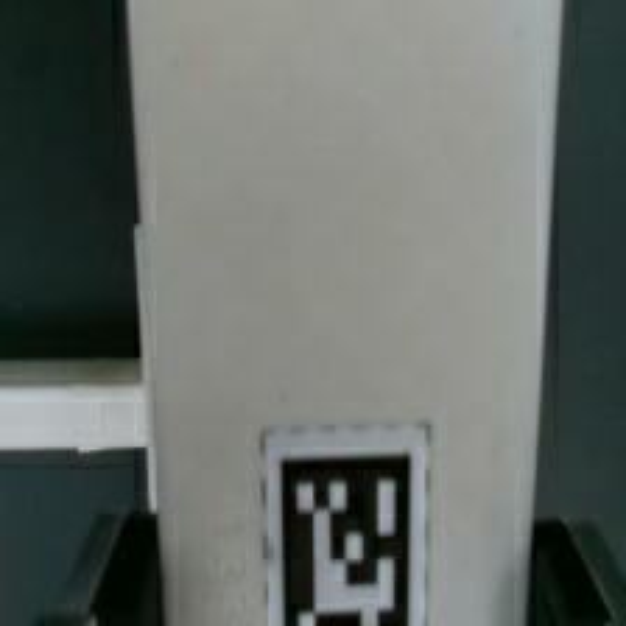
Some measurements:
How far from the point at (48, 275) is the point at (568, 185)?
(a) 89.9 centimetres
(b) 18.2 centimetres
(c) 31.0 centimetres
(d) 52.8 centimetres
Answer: c
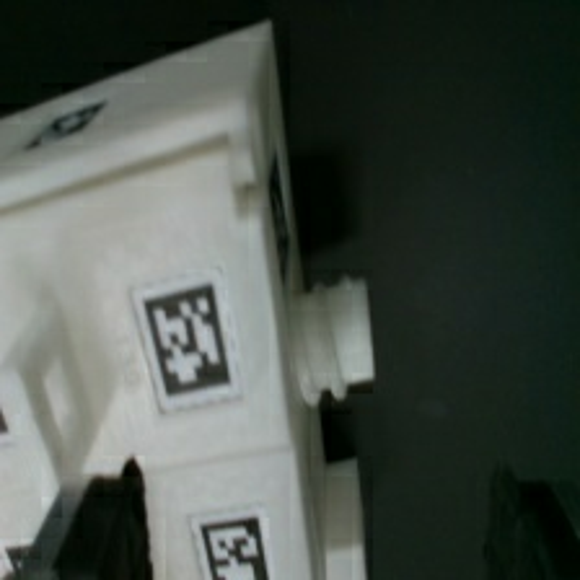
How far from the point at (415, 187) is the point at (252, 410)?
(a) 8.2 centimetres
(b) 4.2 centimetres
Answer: a
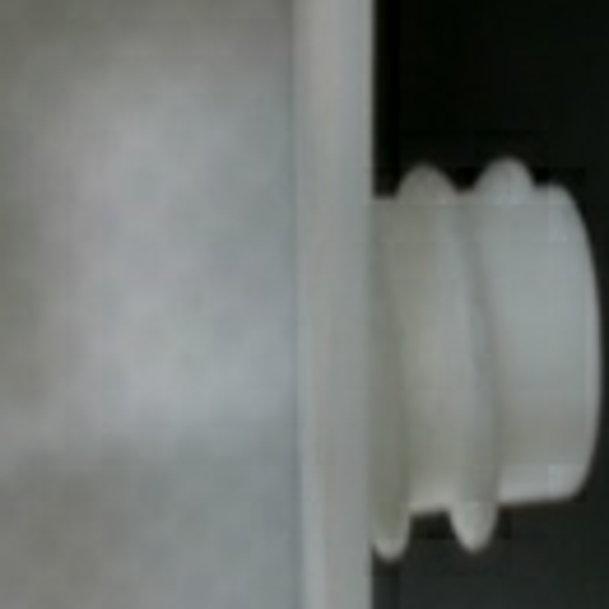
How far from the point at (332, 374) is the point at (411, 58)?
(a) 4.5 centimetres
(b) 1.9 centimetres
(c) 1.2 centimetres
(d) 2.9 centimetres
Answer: a
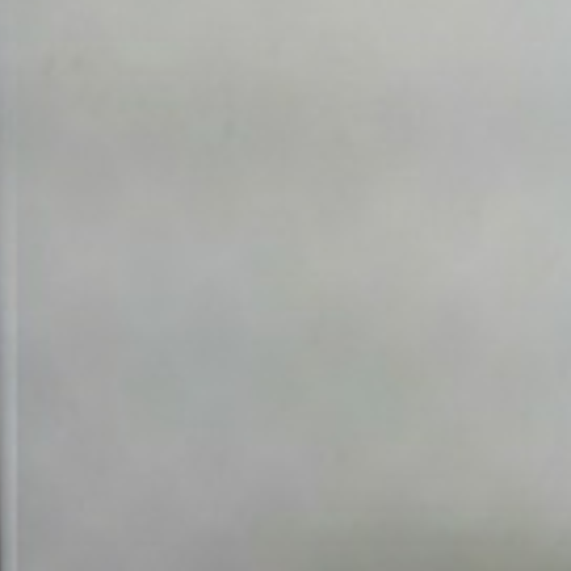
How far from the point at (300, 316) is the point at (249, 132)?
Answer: 1.1 centimetres
